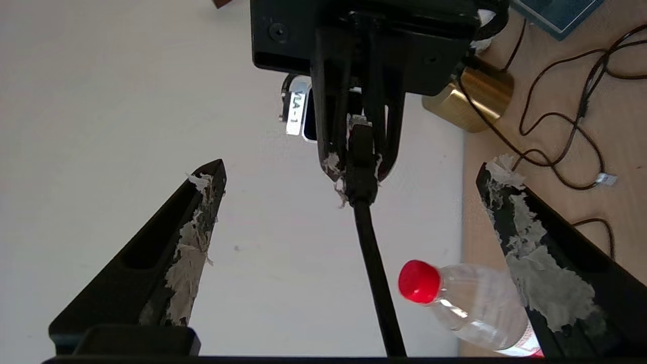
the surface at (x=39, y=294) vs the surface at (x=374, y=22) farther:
surface at (x=39, y=294)
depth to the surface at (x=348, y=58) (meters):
0.153
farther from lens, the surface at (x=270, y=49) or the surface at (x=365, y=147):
surface at (x=270, y=49)
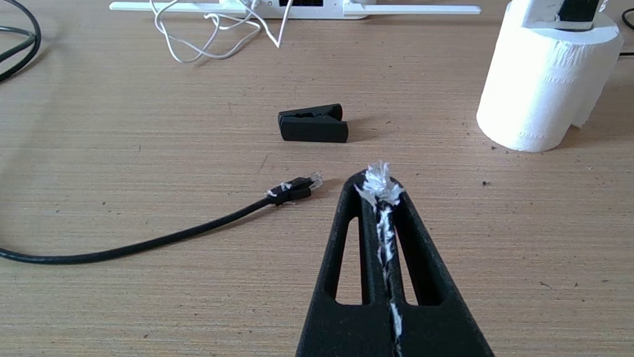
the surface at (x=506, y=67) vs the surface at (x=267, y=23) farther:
surface at (x=267, y=23)
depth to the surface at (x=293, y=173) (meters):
0.349
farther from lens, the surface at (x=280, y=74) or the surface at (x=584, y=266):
surface at (x=280, y=74)
